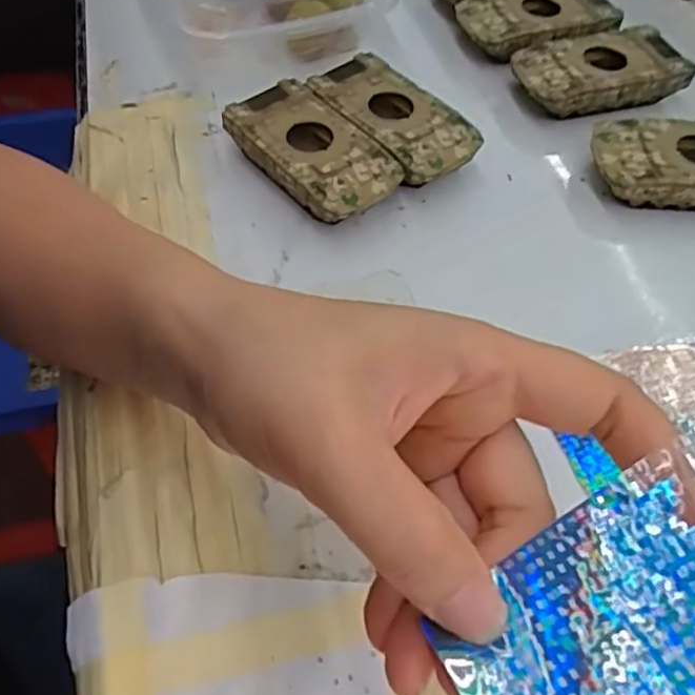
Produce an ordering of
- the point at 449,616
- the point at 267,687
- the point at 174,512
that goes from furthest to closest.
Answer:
the point at 174,512 → the point at 267,687 → the point at 449,616

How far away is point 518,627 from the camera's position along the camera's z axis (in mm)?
166

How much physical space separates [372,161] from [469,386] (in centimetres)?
18.6

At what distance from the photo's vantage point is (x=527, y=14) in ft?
1.35

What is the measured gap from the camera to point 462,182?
359 mm

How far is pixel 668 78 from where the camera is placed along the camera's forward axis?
0.39 m

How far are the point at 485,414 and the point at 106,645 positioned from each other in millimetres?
147

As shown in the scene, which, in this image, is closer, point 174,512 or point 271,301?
point 271,301

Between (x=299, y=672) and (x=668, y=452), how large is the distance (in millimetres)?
135

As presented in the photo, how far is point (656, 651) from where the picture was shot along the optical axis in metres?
0.16

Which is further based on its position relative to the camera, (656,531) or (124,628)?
(124,628)

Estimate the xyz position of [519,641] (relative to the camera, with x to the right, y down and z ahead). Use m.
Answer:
(0.038, 0.065, 0.165)

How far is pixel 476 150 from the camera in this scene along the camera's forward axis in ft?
1.16

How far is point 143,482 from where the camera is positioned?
0.25 meters

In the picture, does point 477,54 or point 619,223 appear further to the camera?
point 477,54

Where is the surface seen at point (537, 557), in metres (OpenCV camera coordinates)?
(0.045, 0.049, 0.173)

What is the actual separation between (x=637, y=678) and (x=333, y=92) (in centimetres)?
29.8

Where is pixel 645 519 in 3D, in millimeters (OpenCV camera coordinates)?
(69, 39, 171)

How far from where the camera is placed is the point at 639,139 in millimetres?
355

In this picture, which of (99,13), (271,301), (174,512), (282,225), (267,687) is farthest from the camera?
(99,13)

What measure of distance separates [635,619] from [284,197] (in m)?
0.25

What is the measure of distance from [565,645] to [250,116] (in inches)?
10.96

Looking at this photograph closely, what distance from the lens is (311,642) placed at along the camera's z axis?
237 millimetres
